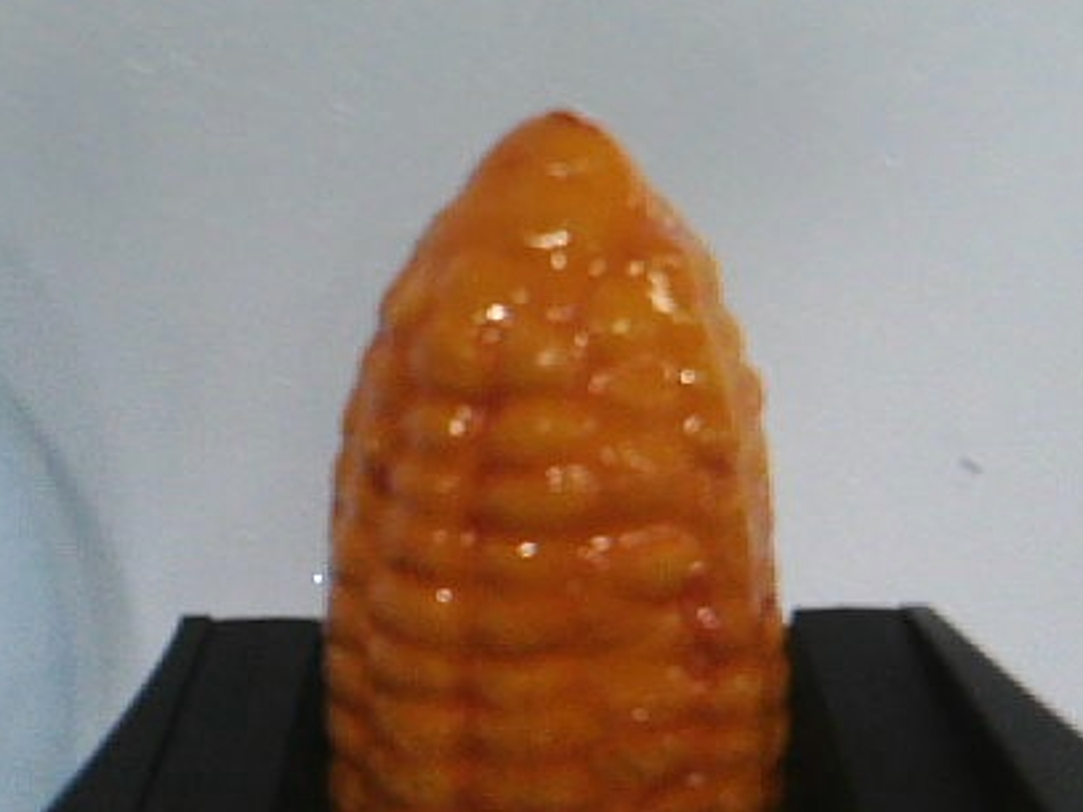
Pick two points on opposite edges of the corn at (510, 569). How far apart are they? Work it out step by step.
True size ≈ 3.4 cm
Endpoints: (333, 569), (770, 569)
Apparent size = 770 - 333 = 437 px
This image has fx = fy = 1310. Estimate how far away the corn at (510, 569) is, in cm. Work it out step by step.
Depth = focal length × true size / apparent size = 1310 × 3.4 / 437 = 10.2 cm
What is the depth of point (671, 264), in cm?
10.1
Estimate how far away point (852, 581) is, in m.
0.228
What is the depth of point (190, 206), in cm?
21.7
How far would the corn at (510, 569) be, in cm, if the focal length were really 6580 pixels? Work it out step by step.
Depth = focal length × true size / apparent size = 6580 × 3.4 / 437 = 51.2 cm
